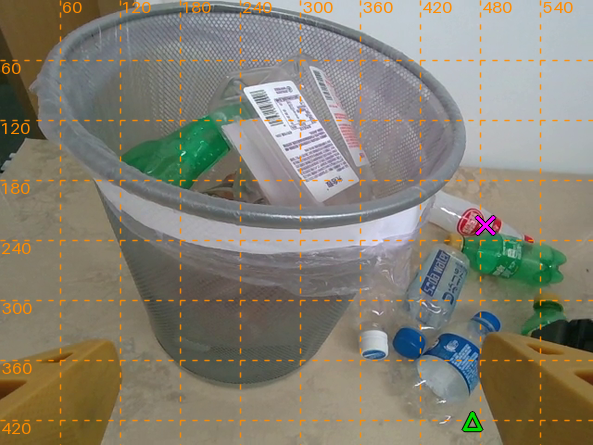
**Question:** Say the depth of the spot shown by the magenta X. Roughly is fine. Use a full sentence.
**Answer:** The spot shown by the magenta X has a depth from the camera of 54 centimetres.

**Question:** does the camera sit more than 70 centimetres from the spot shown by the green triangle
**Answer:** No

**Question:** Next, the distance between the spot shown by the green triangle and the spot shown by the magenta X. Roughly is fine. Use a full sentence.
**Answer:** Measured point to point, the spot shown by the green triangle and the spot shown by the magenta X are 28 centimetres apart.

